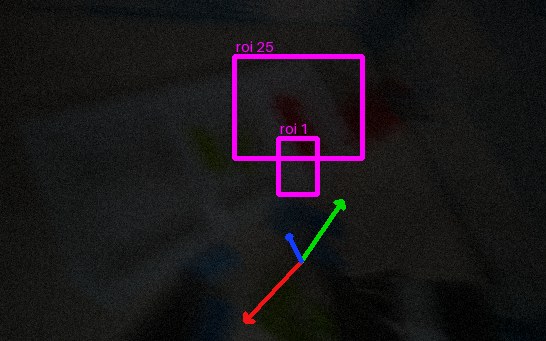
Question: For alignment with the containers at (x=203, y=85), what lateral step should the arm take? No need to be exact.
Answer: 71 mm to the left

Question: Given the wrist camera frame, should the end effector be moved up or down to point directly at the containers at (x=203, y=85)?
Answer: up

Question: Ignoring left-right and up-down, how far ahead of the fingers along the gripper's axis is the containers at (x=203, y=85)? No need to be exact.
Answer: 198 mm

